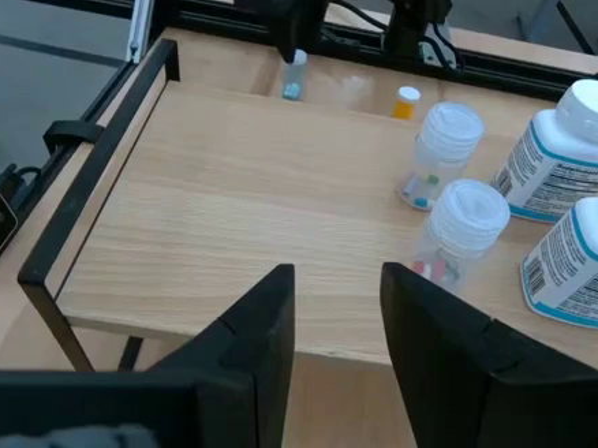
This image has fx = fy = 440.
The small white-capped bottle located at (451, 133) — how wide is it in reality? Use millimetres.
30 mm
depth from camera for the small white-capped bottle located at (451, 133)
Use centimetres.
The small white-capped bottle located at (451, 133) sits about 23.7 cm away.
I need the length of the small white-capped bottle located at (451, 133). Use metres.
About 0.066 m, I think.
